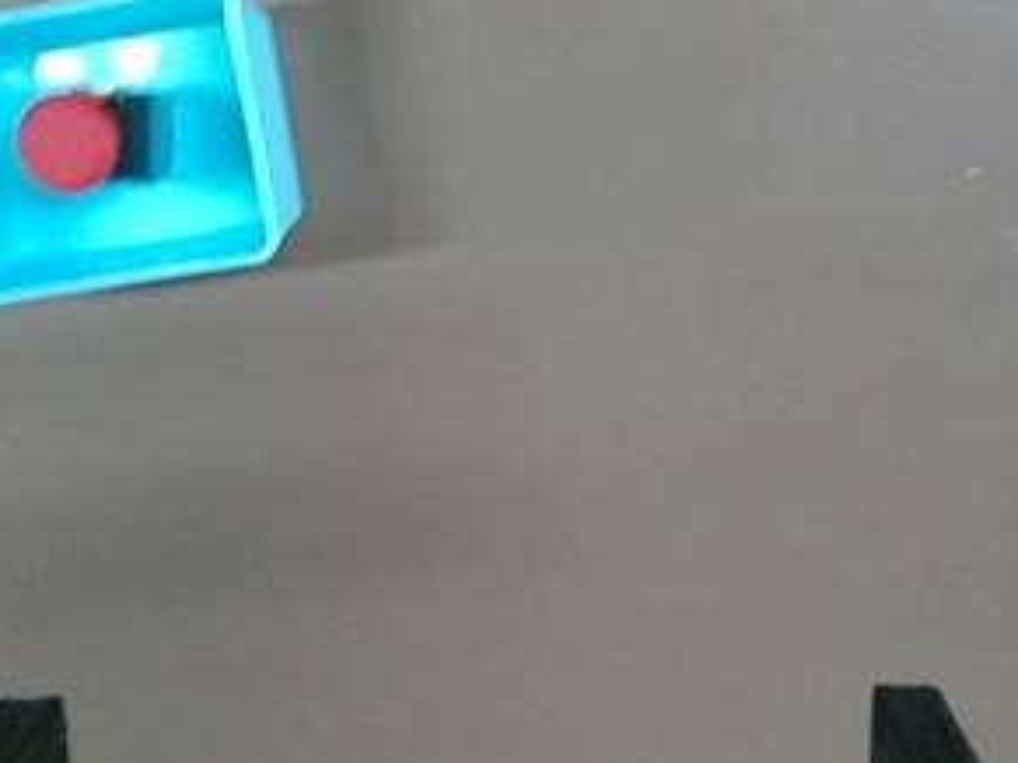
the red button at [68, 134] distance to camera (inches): 20
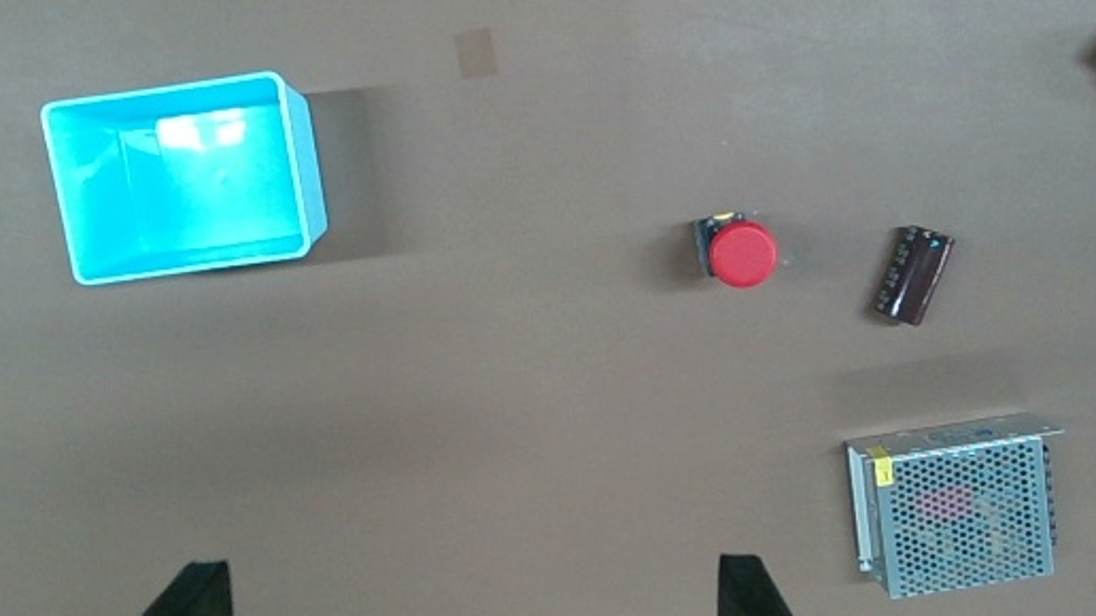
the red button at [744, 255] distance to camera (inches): 19
